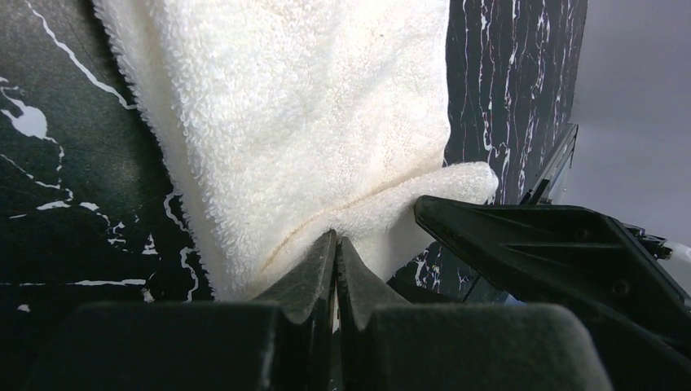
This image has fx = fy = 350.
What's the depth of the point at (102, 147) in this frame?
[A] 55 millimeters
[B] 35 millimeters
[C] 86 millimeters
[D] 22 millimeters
C
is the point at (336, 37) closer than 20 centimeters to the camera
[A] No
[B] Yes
B
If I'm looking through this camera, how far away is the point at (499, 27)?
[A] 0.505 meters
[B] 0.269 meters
B
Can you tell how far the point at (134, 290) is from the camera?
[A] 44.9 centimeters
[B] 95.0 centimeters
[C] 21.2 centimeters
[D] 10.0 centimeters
D
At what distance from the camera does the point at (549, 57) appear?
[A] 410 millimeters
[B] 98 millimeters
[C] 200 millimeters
A
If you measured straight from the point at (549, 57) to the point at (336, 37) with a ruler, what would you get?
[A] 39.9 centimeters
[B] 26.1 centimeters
A
